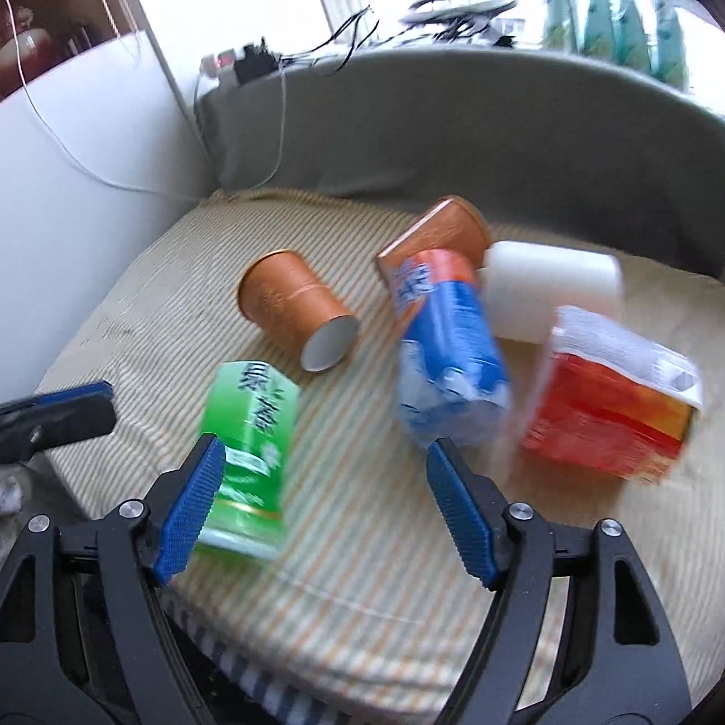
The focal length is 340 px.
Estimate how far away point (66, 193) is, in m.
0.381
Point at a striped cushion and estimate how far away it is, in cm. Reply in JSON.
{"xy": [348, 585], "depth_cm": 15.8}
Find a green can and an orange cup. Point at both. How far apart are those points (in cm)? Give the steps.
Green can: pixel (246, 463), depth ≈ 16.9 cm
Orange cup: pixel (296, 310), depth ≈ 23.1 cm
Gap in the image plane ≈ 8.9 cm
Depth gap = 23.1 - 16.9 = 6.2 cm
Straight-line distance = sqrt(gap in the image plane^2 + depth gap^2) = sqrt(8.9^2 + 6.2^2) = 10.8 cm
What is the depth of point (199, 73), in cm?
45.9
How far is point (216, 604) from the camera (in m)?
0.162
